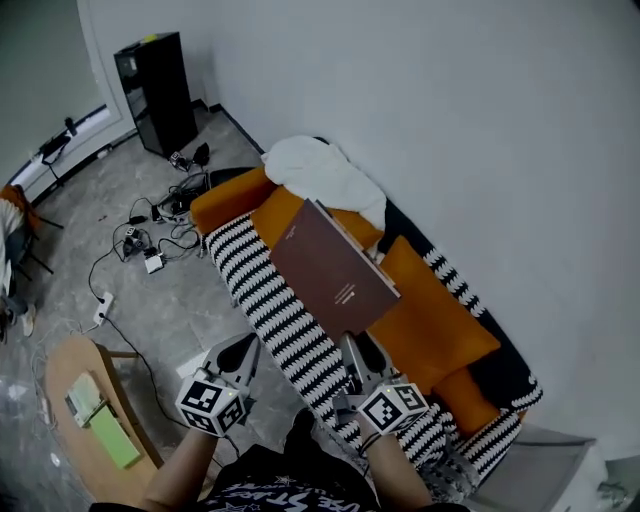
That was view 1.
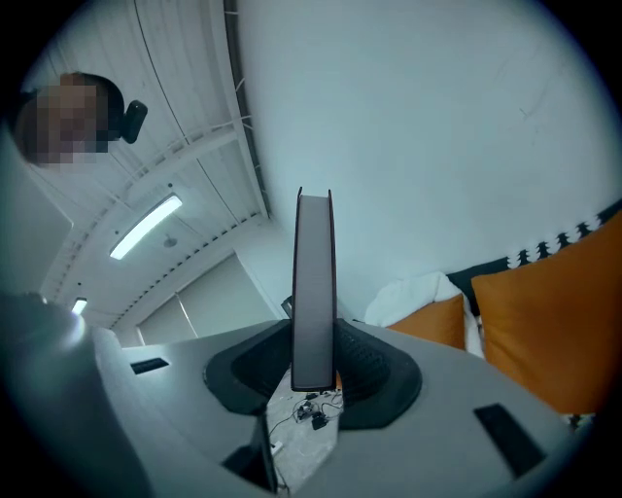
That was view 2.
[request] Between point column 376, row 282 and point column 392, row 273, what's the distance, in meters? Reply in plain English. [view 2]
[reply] Estimated: 0.24 metres.
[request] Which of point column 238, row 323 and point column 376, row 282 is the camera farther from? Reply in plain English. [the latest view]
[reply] Looks like point column 238, row 323.
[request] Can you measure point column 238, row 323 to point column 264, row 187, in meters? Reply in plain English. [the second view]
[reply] Close to 2.52 metres.
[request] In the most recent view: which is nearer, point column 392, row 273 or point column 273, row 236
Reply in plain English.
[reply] Point column 392, row 273.
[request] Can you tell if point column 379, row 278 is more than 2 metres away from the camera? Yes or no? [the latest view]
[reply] No
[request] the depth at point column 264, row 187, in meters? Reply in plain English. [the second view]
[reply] About 2.28 metres.
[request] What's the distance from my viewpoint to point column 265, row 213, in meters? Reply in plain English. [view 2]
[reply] Maybe 2.85 metres.
